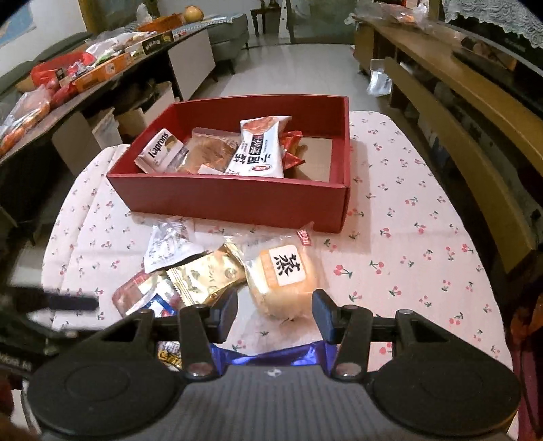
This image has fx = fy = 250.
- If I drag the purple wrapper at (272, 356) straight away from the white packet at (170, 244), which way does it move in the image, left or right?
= right
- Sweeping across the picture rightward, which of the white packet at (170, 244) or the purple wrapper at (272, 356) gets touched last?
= the purple wrapper
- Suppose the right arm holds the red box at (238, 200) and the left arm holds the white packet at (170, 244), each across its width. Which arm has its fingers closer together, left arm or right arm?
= left arm
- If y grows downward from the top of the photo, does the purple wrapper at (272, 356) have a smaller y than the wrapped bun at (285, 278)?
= no
